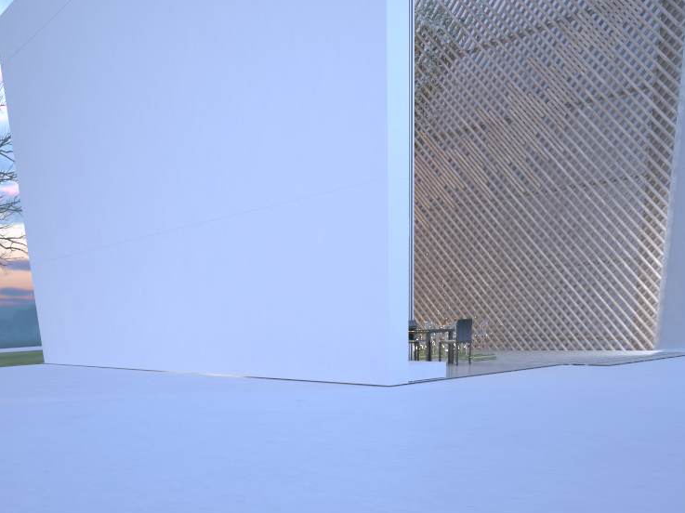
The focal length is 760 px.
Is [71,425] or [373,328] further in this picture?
[373,328]

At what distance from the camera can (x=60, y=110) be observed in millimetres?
10315

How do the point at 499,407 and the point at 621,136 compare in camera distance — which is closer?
the point at 499,407

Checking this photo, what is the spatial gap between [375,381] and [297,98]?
2189 millimetres

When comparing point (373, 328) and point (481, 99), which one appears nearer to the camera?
point (373, 328)

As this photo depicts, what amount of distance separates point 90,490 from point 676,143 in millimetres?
7557

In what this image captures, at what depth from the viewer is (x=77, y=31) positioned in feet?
32.0

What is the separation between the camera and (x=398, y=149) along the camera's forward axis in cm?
592

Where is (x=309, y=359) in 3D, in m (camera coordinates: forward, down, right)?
(6.52, 0.79, -0.27)

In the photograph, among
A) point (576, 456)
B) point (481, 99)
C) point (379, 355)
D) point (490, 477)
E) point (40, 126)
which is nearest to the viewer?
point (490, 477)

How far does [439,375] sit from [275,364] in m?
1.52

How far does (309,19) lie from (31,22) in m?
5.65

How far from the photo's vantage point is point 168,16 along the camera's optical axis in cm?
815

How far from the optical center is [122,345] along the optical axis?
30.8ft

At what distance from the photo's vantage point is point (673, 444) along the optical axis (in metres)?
3.00

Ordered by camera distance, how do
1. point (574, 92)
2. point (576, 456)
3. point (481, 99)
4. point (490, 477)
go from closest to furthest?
point (490, 477) < point (576, 456) < point (574, 92) < point (481, 99)

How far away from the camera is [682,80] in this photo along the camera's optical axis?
869 cm

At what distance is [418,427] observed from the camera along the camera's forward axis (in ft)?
12.2

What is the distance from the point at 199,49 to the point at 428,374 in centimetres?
356

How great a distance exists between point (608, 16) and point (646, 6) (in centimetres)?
36

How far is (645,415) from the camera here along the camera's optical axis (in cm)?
379

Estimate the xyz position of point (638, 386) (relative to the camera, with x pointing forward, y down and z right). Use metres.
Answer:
(5.12, 0.80, 1.91)

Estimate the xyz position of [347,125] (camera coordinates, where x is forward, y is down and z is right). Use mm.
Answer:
(6189, -840, 22)
